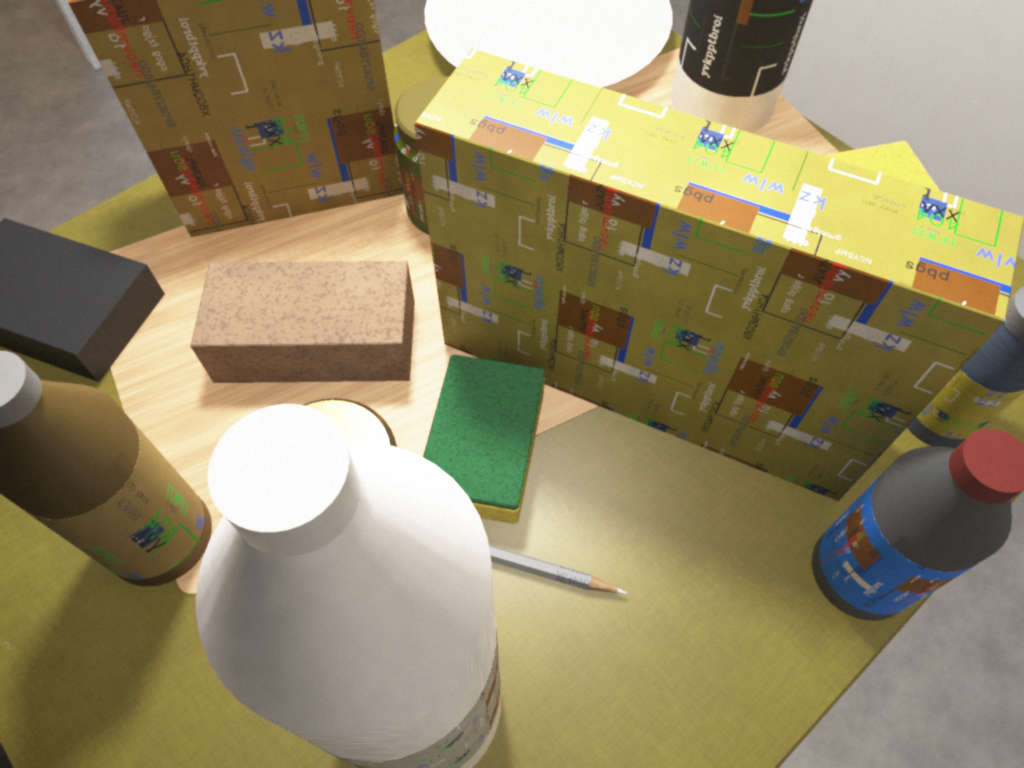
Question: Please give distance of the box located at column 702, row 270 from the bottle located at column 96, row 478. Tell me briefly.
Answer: I get 299 millimetres.

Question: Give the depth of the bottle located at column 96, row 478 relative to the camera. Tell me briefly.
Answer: Its depth is about 366 millimetres.

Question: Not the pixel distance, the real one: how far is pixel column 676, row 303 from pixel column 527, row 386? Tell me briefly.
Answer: The distance is about 128 millimetres.

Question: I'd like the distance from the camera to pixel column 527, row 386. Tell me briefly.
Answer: 505 millimetres from the camera.

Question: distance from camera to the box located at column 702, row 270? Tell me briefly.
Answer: About 383 millimetres.

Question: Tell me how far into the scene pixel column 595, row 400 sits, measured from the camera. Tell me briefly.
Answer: Maybe 527 millimetres.

